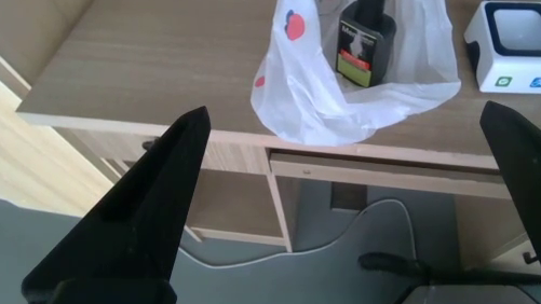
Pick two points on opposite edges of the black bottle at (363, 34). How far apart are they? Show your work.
Real size ≈ 6.7 cm
Edges: (337, 29), (393, 40)
Apparent size = √((393 − 337)² + (40 − 29)²) = 57 px
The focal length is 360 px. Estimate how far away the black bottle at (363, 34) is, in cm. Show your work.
Distance from the camera = focal length × real size / apparent size = 360 × 6.7 / 57 = 42.3 cm
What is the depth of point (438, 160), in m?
0.45
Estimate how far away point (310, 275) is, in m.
1.03
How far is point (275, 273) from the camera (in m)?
1.03
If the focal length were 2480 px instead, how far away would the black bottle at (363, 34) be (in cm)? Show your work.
Distance from the camera = focal length × real size / apparent size = 2480 × 6.7 / 57 = 291.5 cm
